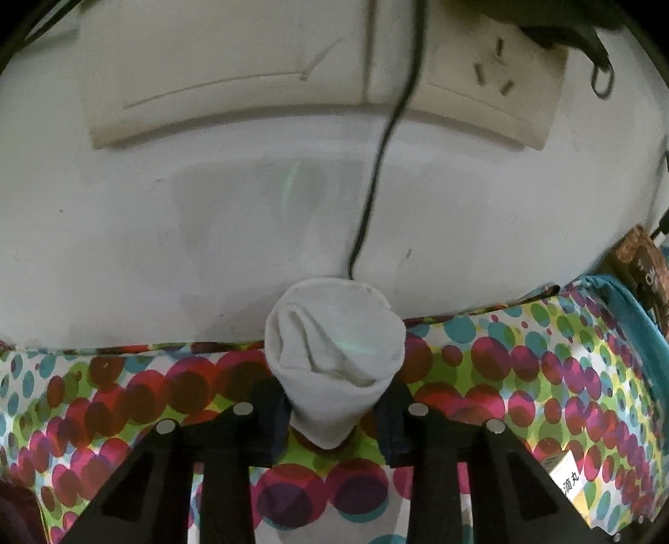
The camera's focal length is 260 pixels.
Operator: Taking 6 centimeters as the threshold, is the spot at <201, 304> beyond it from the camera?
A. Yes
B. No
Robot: A
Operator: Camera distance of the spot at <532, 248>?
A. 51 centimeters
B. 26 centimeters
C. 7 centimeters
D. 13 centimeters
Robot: D
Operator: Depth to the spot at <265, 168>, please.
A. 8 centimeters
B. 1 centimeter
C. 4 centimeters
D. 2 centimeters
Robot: A
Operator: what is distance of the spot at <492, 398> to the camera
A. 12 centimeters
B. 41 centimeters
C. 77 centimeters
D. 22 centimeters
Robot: A
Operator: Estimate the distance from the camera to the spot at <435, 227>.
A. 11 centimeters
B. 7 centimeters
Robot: A
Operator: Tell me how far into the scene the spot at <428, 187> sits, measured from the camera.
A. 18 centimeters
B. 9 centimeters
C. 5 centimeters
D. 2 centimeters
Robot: B
